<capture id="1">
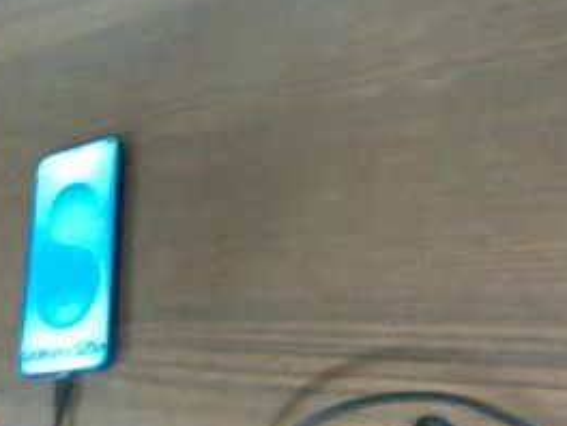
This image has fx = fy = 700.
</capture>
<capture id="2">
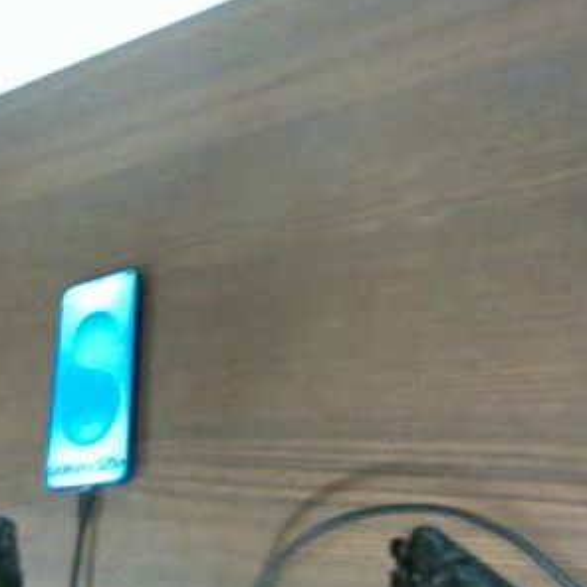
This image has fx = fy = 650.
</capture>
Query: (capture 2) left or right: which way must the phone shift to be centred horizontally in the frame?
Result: right
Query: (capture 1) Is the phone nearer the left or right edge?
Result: left
